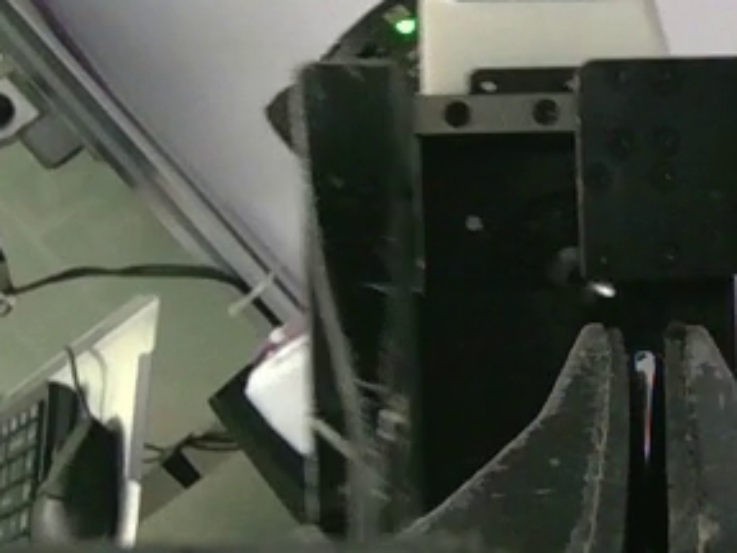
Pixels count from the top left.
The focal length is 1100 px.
(1) Is pixel (513,428) nearer the camera than pixel (287,32) is?
Solution: yep
(2) Pixel (689,216) or pixel (559,536), which one's closer?
Solution: pixel (559,536)
(3) how much further back is pixel (658,83) compared to pixel (730,551)
I need it in m.
Solution: about 0.159 m
(4) what is distance of pixel (313,165) to the camera
I need it in m.
Solution: about 0.225 m
(5) Please determine how far apart pixel (658,83) and pixel (689,216) are. I need it in m.
Solution: about 0.030 m
(6) Pixel (313,165) to pixel (513,428), how far? I need it in m.
Solution: about 0.069 m
(7) Estimate, in the real 3D scene, the distance from pixel (559,536) to pixel (730,551). I need it in m.
Solution: about 0.012 m
